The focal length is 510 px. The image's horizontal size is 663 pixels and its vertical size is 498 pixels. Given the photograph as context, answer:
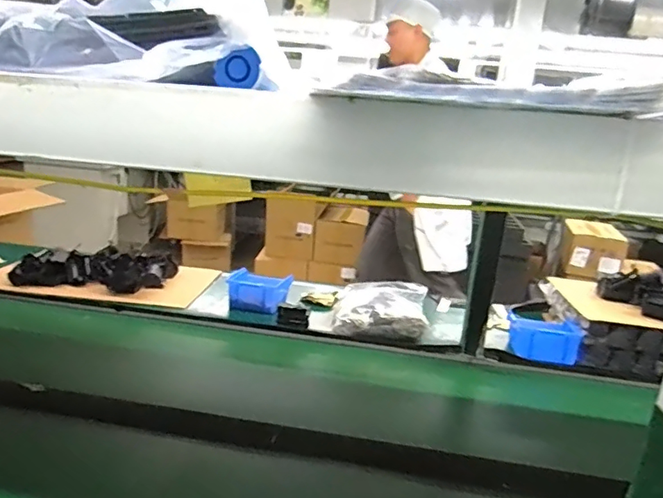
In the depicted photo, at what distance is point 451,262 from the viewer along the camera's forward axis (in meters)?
2.249

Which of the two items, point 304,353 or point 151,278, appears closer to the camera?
point 304,353

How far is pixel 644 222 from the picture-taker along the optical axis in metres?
0.277

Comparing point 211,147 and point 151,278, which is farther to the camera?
point 151,278

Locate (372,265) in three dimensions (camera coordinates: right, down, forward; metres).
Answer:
(0.210, 0.083, 2.577)

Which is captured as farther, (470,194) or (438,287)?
(438,287)

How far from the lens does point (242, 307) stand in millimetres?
1163

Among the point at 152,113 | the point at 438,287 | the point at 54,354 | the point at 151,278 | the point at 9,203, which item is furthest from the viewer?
the point at 438,287

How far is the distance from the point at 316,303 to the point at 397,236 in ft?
3.832

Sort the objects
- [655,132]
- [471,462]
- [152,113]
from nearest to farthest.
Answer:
[655,132] < [152,113] < [471,462]

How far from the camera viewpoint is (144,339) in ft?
3.393

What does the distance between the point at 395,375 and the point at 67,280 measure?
2.623 ft

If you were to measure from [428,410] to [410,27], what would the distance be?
1703mm

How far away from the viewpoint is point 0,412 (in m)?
0.821

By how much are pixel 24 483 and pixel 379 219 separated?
1.982 m

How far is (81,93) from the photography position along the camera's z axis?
0.989 feet

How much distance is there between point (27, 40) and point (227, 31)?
13.9cm

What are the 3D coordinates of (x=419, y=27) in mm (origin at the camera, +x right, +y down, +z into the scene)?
(380, -956, 2188)

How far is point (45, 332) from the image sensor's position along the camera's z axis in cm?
100.0

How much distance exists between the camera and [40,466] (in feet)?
2.757

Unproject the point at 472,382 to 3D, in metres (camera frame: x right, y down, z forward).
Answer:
(0.279, 0.262, 1.001)

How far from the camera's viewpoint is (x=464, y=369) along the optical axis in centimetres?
102.0

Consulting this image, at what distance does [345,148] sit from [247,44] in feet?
0.524
